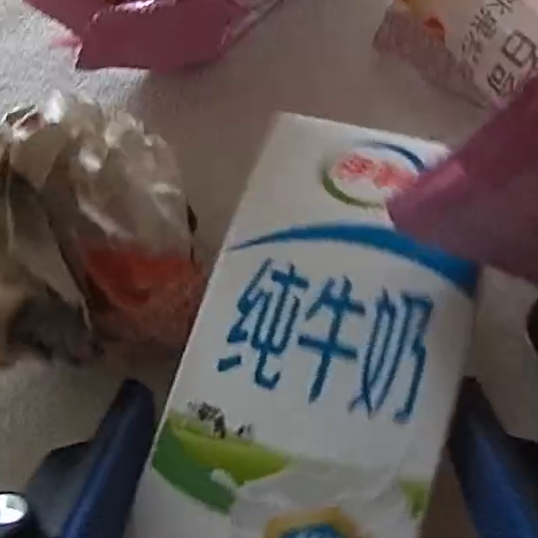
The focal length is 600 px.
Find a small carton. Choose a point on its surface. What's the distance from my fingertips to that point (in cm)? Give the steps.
Where the fingertips would meet: pixel (301, 395), depth ≈ 13.1 cm
Small carton: pixel (282, 495), depth ≈ 9.4 cm
Forward = object depth - fingertip depth = 9.4 - 13.1 = -3.7 cm
Right of the fingertips ≈ -0.3 cm
Down from the fingertips ≈ 0.8 cm
Distance = √(forward² + right² + down²) = √((-3.7)² + (-0.3)² + 0.8²) = 3.8 cm
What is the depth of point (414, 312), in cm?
10.4
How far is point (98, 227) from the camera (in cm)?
11.2
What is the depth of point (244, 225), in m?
0.113
